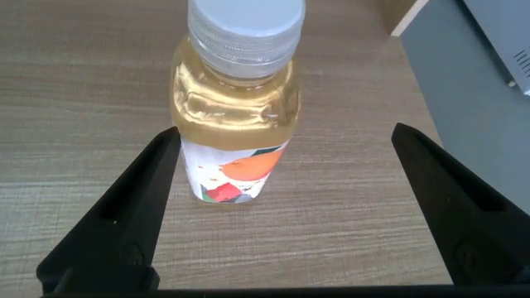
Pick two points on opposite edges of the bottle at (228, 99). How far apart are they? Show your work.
Physical span ≈ 5.8 cm
Opposite edges: (170, 97), (299, 103)
Span in pixels = √((299 - 170)² + (103 - 97)²) = 129 px
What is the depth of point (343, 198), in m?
0.27
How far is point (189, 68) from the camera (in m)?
0.11
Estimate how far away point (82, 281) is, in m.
0.06
